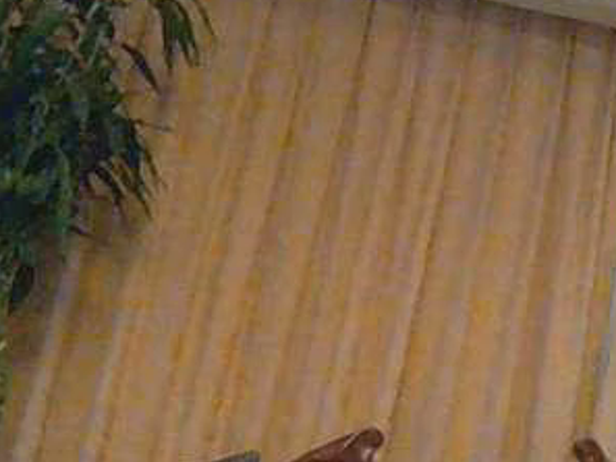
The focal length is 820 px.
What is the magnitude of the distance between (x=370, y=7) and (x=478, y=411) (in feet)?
4.504

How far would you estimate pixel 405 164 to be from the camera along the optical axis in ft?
8.682

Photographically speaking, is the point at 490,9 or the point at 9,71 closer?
the point at 9,71

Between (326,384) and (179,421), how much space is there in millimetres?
470

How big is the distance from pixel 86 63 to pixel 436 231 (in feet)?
3.759

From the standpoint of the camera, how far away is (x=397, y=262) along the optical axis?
8.505 ft

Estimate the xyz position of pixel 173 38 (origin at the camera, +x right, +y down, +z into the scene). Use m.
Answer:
(-0.368, -0.535, 2.373)

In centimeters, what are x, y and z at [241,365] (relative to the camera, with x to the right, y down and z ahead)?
(-20.3, 42.4, 258.7)

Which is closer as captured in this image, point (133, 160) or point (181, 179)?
point (133, 160)

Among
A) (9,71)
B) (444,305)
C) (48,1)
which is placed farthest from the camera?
(444,305)

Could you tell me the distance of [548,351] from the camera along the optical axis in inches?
97.95

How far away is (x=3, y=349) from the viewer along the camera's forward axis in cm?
205.5

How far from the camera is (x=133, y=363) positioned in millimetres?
2603

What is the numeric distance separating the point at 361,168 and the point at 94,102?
0.909 metres

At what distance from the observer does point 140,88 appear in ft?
8.883

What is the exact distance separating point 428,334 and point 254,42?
1111mm

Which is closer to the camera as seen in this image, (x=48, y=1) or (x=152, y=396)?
(x=48, y=1)

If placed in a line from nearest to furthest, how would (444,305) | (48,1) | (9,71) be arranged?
(9,71)
(48,1)
(444,305)

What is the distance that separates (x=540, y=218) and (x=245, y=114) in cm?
101.1

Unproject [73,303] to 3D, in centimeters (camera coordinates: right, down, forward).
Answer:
(-71.8, 22.9, 263.0)

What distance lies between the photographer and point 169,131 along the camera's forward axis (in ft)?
8.916

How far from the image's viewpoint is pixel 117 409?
2579 millimetres

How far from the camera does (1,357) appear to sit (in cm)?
205.2
